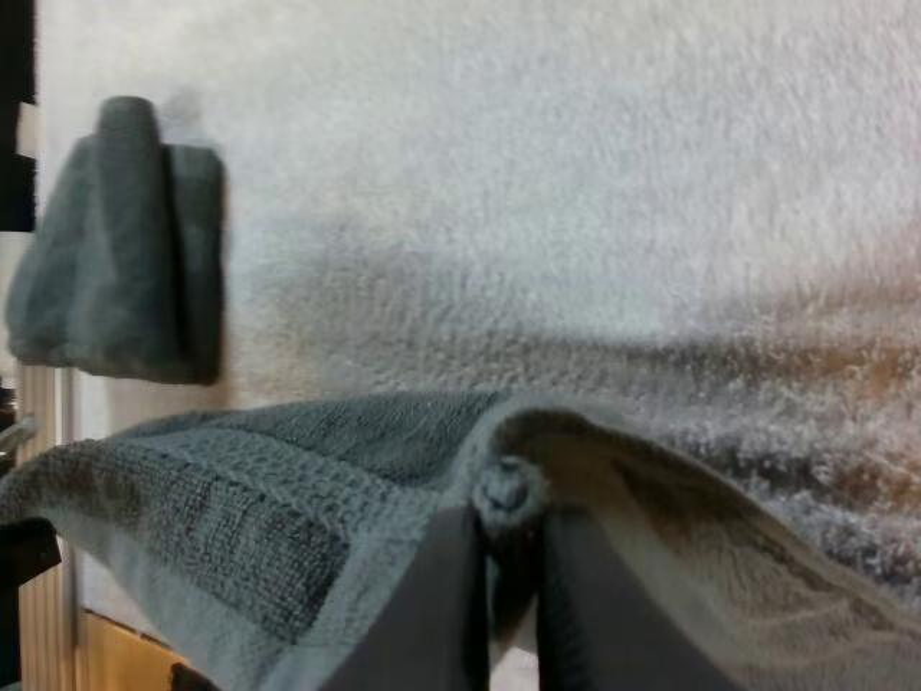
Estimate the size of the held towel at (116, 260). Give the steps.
Actual span ≈ 16.9 cm
Edges: (112, 377), (123, 96)
Span in pixels = √((123 - 112)² + (377 - 96)²) = 281 px
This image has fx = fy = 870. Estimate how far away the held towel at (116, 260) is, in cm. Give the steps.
Distance = focal length × actual span / span in pixels = 870 × 16.9 / 281 = 52.3 cm
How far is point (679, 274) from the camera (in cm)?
35.1
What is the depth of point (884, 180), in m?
0.30
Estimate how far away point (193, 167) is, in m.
0.53
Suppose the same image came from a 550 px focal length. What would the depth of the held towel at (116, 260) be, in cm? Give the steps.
Distance = focal length × actual span / span in pixels = 550 × 16.9 / 281 = 33.1 cm
